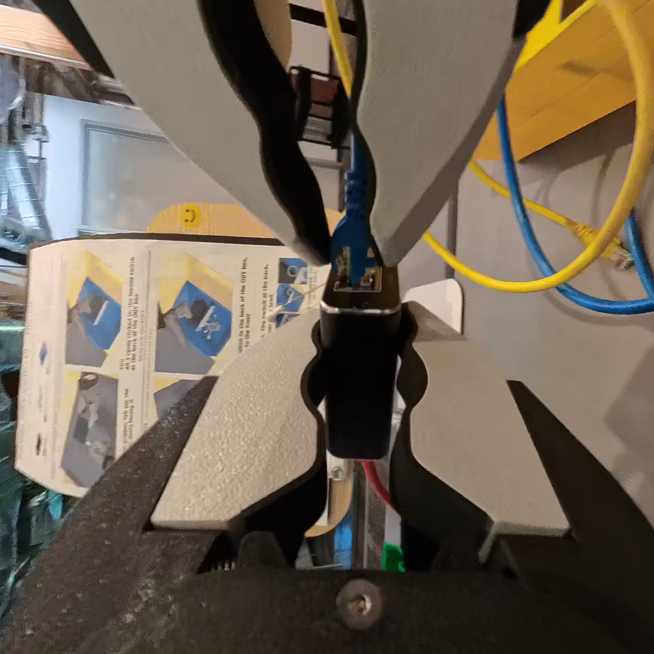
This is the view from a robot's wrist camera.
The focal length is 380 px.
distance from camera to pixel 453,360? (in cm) Around 9.7 cm
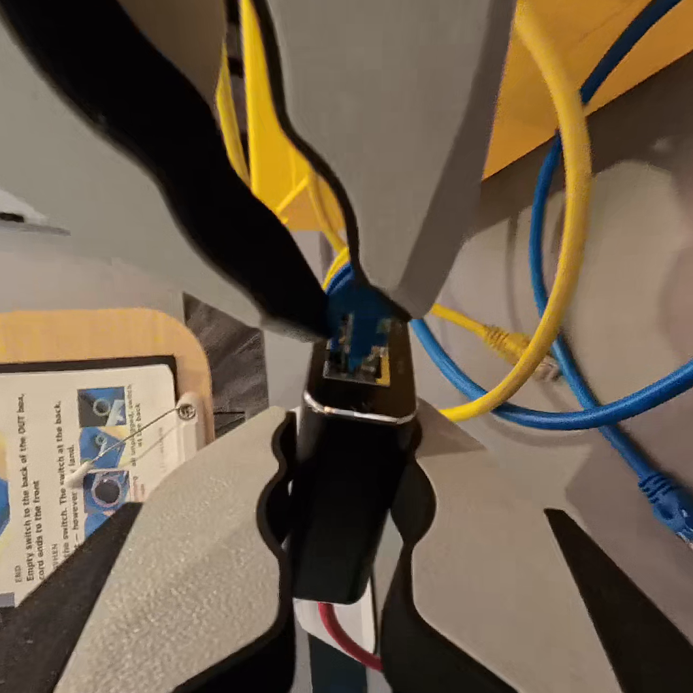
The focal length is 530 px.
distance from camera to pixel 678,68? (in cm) Around 22.7 cm
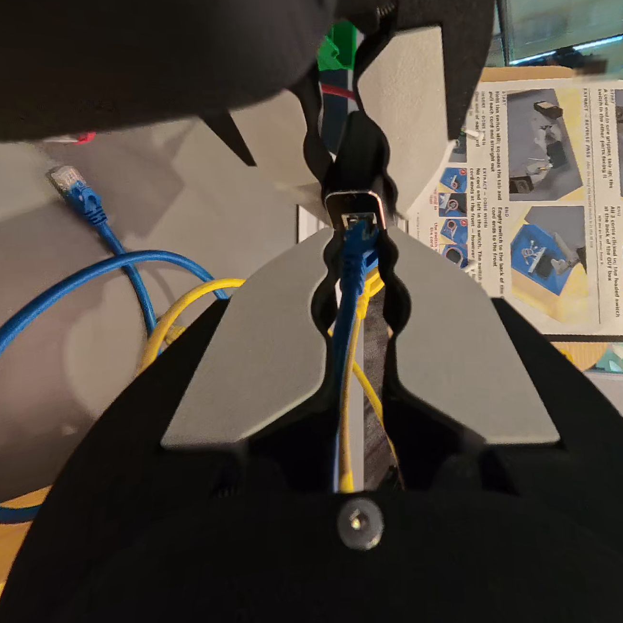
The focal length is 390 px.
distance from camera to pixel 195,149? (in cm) Around 34.0 cm
